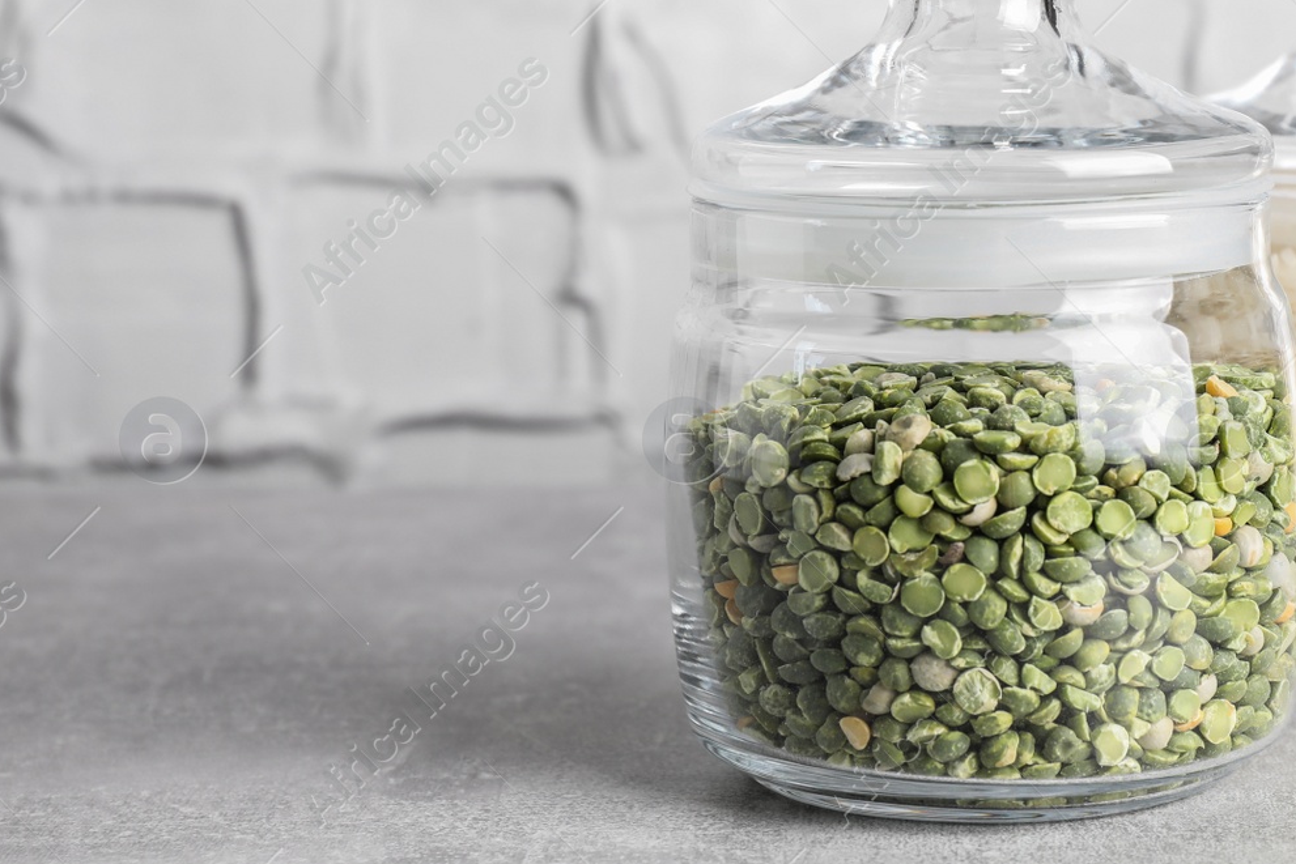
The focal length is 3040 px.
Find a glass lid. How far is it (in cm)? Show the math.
Position in the image: (980, 56)
Edges: (700, 140), (1257, 127)
Size in the image = √((1257 − 700)² + (140 − 127)²) = 557 px
Actual size ≈ 9.4 cm
Distance from the camera = focal length × actual size / size in the image = 3040 × 9.4 / 557 = 51.3 cm
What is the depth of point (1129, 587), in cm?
48.5
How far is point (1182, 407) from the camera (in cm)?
49.4
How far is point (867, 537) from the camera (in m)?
0.482
